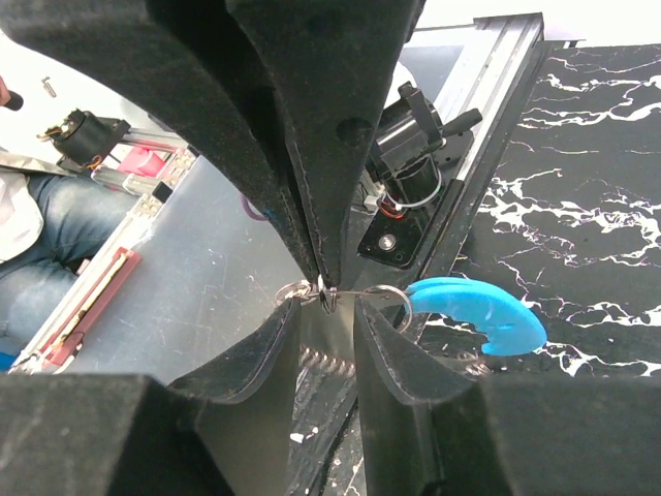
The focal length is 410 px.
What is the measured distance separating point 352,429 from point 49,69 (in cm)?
92.3

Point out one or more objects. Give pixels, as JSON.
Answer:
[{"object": "blue key", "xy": [481, 316]}]

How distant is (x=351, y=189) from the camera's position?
0.102 meters

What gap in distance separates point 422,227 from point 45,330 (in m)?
0.656

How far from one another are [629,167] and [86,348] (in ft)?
2.423

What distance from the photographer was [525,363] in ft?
1.129

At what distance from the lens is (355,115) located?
7.8 centimetres

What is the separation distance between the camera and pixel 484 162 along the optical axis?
46.8cm

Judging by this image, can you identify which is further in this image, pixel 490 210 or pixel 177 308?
pixel 177 308

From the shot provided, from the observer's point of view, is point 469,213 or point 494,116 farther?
point 494,116

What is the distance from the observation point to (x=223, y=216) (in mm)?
631

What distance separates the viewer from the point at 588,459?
29 mm

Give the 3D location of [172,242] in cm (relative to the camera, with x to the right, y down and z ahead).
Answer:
(-25.7, -1.6, 65.7)

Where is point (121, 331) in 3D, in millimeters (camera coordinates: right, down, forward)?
(-312, 118, 599)

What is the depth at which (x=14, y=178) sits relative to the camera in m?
0.853

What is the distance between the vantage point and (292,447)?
399mm

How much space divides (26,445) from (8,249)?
3.262 ft

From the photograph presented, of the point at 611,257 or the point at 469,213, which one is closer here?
the point at 611,257
